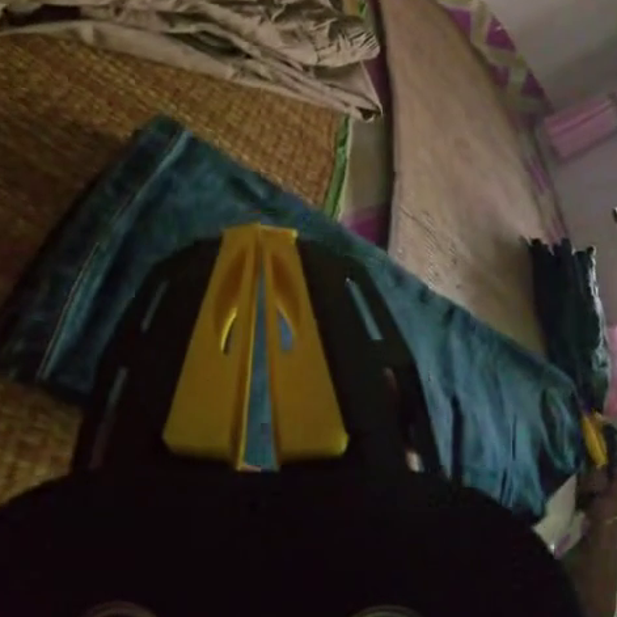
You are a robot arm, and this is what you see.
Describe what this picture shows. A black gripper with yellow fingers is held over a pair of blue jeans spread on woven mats, with crumpled tan fabric and another piece of dark clothing nearby.
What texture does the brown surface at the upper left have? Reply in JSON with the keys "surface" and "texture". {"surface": "brown mat", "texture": "woven"}
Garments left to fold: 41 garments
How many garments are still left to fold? There are 41 garments left to fold.
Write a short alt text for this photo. Yellow gripper fingers above blue jeans laid out on woven mats.
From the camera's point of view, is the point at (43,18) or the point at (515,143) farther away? the point at (515,143)
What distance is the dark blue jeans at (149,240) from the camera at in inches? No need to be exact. ~10 inches
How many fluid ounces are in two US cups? Two US cups hold 16 US fluid ounces.
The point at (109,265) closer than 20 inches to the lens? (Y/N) Y
